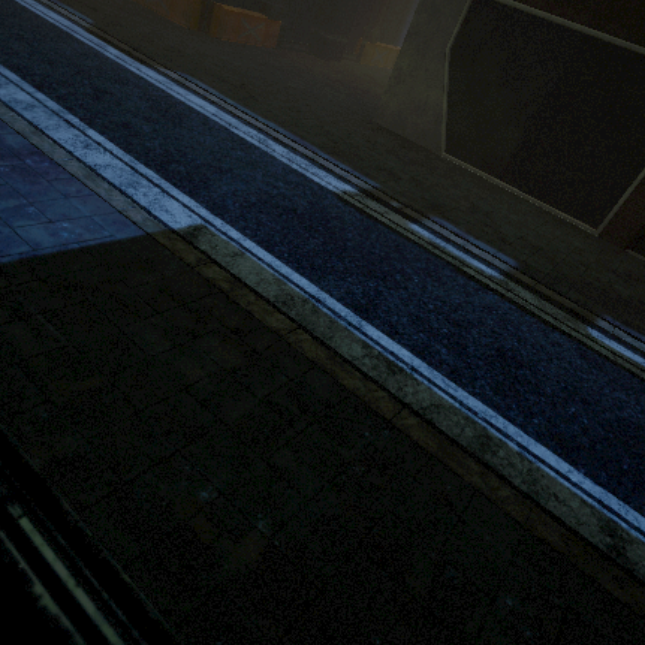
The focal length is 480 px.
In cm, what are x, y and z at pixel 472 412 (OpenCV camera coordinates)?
(139, 86, 458)

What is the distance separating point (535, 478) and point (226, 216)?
450cm

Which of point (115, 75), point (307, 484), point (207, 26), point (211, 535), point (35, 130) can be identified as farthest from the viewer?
point (207, 26)

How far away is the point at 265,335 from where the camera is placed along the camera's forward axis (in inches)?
174

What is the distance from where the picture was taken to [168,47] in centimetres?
1267

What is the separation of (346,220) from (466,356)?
3015 millimetres

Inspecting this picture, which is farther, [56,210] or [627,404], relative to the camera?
[627,404]

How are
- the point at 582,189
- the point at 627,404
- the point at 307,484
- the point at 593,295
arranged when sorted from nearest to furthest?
the point at 307,484 < the point at 627,404 < the point at 593,295 < the point at 582,189

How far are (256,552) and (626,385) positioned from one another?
536 cm

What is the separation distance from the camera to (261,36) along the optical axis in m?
17.3

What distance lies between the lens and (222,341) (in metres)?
4.13

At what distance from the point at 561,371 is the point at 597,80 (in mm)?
7951

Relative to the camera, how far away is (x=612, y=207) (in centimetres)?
1130

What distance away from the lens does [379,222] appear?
7796 mm

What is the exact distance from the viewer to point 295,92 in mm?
13376

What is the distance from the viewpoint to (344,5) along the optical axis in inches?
752

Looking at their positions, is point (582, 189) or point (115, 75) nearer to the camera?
point (115, 75)

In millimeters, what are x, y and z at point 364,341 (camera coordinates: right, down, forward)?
(403, 215, 4909)

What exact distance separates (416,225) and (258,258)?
12.3 feet

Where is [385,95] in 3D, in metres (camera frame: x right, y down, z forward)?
(1.55, -5.86, 13.30)

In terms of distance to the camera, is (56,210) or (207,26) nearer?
(56,210)

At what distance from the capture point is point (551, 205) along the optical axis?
11.9 m

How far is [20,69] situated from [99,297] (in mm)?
6285
